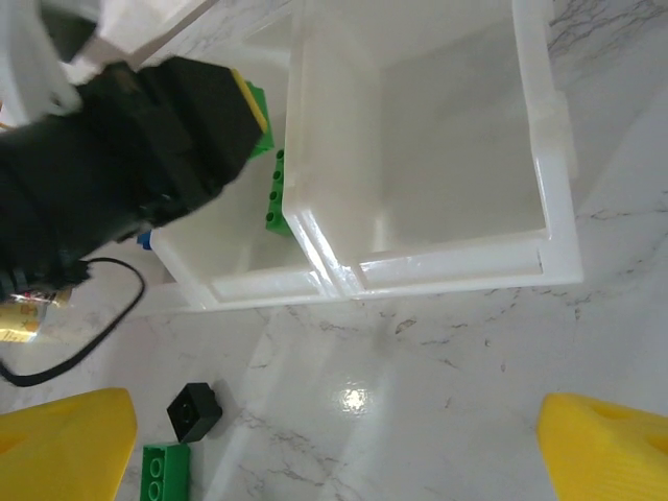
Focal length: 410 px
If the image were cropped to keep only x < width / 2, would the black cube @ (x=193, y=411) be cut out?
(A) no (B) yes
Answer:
(A)
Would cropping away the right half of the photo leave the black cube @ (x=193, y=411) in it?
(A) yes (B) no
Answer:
(A)
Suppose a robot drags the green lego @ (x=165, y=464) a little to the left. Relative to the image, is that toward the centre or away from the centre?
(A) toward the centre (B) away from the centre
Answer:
(B)
